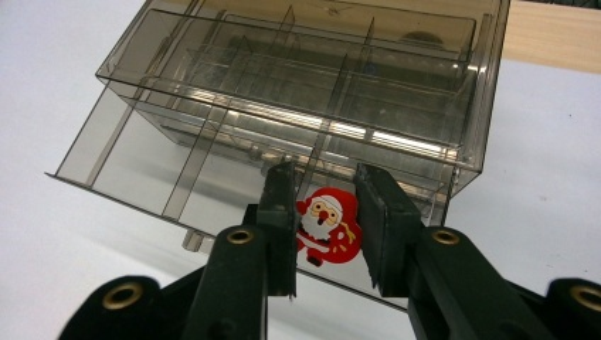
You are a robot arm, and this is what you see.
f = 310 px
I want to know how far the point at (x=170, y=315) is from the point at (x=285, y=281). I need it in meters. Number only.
0.027
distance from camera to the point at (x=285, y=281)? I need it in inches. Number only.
3.0
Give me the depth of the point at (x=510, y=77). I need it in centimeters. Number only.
26.2
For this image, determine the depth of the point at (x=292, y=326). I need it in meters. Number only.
0.222
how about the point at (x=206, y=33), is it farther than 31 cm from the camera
No.
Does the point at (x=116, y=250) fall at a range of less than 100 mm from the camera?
No.
